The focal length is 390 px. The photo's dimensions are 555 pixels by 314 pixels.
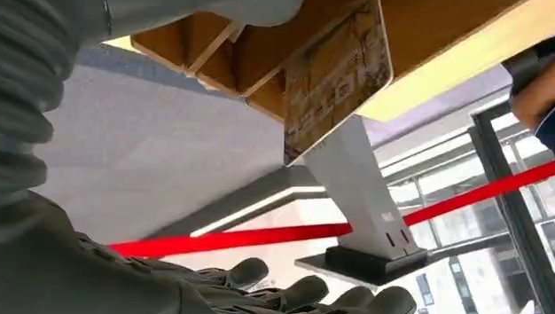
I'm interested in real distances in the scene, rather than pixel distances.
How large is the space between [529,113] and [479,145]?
2.577 meters

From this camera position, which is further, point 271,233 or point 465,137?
point 465,137

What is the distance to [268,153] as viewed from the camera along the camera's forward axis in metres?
3.312

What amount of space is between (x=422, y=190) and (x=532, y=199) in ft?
2.879

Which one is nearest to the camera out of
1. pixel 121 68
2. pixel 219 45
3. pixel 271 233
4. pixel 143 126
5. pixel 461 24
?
pixel 461 24

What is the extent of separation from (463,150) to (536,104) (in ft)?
8.639

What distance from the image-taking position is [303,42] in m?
0.147

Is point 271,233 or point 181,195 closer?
point 271,233

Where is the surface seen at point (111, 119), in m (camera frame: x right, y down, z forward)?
(-0.914, -0.207, 2.202)

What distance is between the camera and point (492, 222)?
3069mm

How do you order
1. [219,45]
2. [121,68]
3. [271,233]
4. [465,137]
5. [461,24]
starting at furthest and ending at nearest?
[465,137]
[121,68]
[271,233]
[219,45]
[461,24]

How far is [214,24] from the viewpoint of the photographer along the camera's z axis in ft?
0.505

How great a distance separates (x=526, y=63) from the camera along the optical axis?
2.402ft

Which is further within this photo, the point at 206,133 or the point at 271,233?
the point at 206,133

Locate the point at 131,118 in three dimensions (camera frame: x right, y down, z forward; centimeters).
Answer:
(-82.3, -21.8, 225.5)

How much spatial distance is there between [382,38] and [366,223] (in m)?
1.165

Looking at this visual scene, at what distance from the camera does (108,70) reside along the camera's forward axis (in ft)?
5.821

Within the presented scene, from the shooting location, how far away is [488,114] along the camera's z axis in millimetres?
3066

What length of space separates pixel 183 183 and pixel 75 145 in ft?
3.970

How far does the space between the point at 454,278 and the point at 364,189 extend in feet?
8.275

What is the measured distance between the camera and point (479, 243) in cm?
309.3

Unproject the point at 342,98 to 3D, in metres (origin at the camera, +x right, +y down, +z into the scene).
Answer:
(0.021, -0.019, 0.122)

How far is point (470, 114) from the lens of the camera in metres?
2.990
